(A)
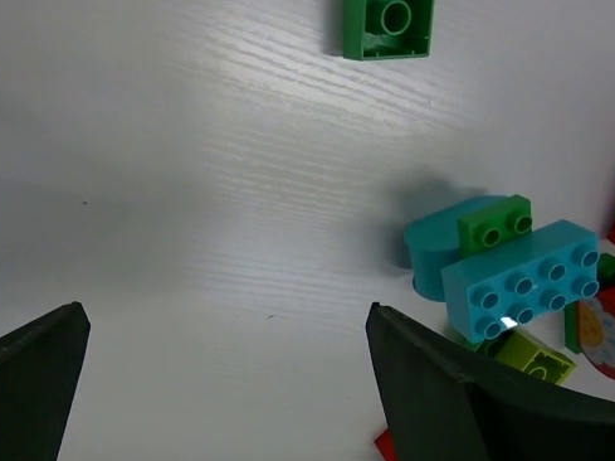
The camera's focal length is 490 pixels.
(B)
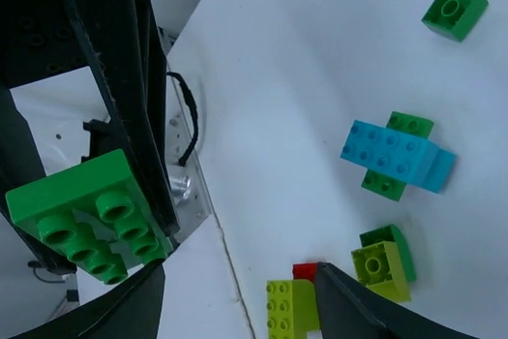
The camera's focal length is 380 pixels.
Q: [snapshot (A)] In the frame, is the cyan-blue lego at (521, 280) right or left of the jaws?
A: Right.
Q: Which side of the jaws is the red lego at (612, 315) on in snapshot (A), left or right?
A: Right.
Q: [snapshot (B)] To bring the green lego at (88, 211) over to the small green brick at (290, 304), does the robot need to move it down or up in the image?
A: Down.
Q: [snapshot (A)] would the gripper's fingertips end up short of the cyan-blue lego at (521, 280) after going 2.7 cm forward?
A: Yep.
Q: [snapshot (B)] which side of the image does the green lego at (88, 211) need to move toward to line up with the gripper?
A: Right.
